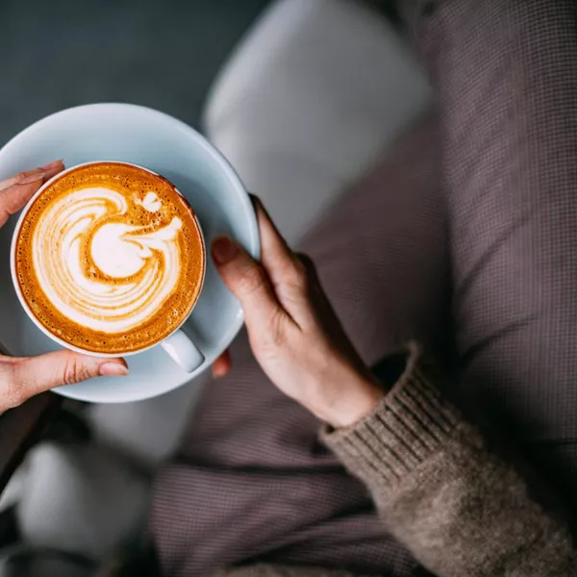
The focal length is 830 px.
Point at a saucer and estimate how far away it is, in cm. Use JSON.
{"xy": [148, 153], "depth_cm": 44.1}
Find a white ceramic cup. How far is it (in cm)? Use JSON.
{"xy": [168, 343], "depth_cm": 41.0}
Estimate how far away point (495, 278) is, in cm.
49.3
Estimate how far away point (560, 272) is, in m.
0.474
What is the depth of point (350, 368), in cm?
45.5
